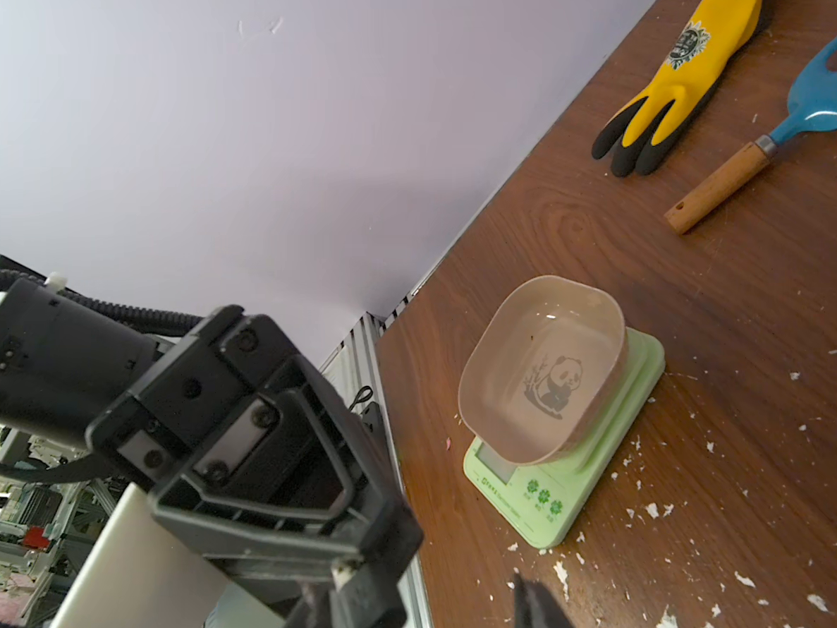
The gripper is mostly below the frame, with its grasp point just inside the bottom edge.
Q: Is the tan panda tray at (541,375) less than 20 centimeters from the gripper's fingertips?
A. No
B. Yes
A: A
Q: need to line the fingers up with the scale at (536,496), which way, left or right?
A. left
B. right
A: B
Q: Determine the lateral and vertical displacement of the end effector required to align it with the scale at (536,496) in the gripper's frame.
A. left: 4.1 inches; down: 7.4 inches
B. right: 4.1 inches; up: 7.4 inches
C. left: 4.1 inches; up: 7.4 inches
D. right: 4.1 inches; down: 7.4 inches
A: D
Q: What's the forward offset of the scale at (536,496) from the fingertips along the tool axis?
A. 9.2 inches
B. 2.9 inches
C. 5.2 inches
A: A
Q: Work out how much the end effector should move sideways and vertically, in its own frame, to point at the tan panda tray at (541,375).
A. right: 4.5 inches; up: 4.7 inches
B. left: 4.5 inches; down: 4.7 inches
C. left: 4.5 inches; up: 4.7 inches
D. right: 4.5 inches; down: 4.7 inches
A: D
